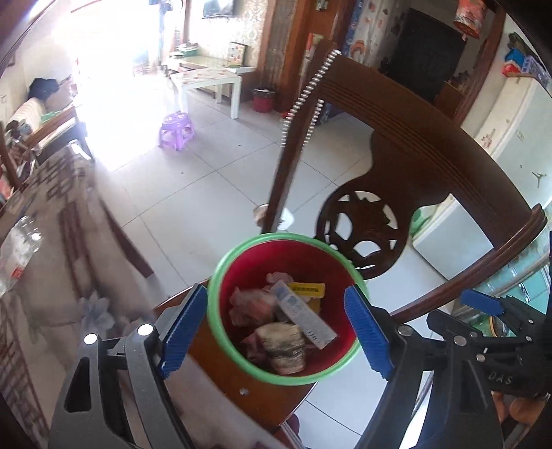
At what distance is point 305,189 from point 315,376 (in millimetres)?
1265

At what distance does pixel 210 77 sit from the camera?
1406mm

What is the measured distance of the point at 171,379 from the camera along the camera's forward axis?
15.1 centimetres

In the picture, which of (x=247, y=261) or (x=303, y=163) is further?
(x=303, y=163)

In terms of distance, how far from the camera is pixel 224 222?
1.149 meters

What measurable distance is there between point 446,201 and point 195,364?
146.3 centimetres

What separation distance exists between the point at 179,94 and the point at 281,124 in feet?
3.245

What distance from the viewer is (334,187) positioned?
4.798 feet

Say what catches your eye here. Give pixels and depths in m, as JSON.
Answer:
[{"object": "wooden chair seat", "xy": [238, 387], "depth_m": 0.394}, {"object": "white carton", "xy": [304, 319], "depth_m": 0.332}, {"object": "red bin", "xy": [221, 294], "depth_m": 0.289}]

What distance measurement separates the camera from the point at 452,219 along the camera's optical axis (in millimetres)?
957

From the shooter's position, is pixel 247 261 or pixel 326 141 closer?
pixel 247 261

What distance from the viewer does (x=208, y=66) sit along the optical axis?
188.5 centimetres

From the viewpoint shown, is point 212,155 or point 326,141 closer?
point 212,155

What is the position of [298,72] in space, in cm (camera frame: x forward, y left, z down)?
(159.5, -21.3, -152.3)

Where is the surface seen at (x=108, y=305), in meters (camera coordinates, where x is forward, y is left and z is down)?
(0.171, 0.187, 0.081)

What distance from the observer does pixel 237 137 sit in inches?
63.82

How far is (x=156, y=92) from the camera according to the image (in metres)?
2.136

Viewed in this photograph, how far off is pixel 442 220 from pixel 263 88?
6.648 ft
